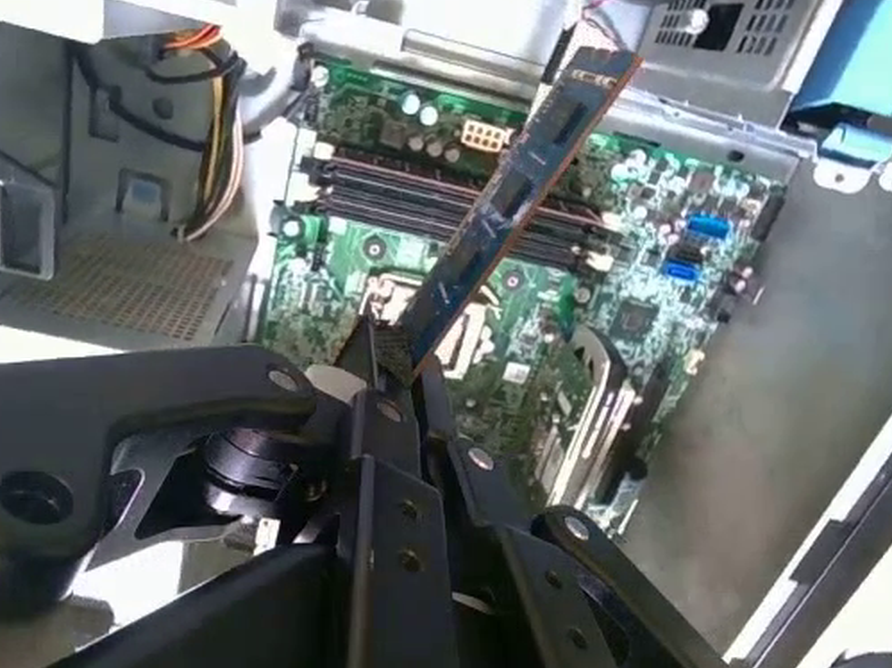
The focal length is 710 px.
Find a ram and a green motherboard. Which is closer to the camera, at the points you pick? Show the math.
Ram: at (508, 193), depth ≈ 14.6 cm
Green motherboard: at (606, 259), depth ≈ 34.8 cm
Comparison: 14.6 < 34.8
Closer: ram
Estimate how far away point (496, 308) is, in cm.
37.5
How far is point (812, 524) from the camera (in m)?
0.297
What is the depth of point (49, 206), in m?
0.213
